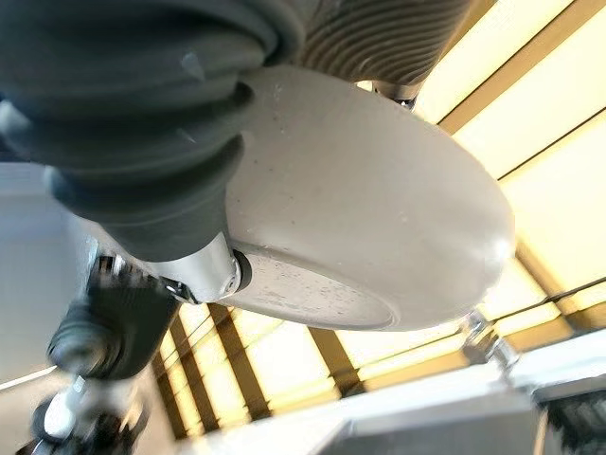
**Question:** Okay, the point at 260,109 versus the point at 402,86: which one's closer to the camera?
**Answer:** Pretty sure it's the point at 260,109.

**Question:** Compared with the point at 159,230, is the point at 279,209 closer to the camera? Return a boolean.
**Answer:** False

**Question:** Which has more distance from the camera: the point at 470,256 or the point at 280,162?
**Answer:** The point at 470,256 is deeper.

